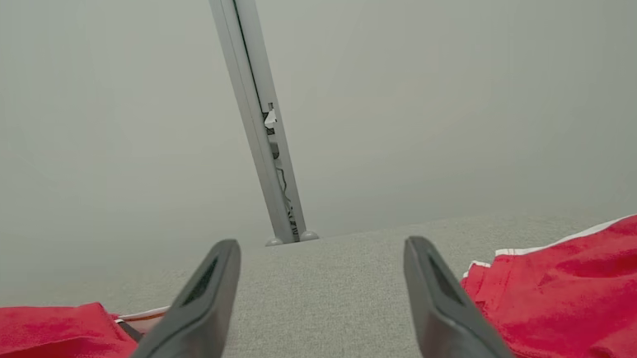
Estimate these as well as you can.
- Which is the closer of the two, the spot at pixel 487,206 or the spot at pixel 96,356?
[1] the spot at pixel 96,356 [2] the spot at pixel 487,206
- 1
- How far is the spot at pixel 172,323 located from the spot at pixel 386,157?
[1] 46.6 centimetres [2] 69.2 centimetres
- 2
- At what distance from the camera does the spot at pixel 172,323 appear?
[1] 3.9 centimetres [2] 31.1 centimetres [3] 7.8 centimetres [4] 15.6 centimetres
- 3
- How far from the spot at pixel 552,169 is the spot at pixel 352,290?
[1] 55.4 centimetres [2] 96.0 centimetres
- 1
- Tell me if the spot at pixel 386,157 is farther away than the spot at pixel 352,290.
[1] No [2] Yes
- 2
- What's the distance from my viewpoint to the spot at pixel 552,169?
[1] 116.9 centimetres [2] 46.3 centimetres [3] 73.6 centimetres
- 3
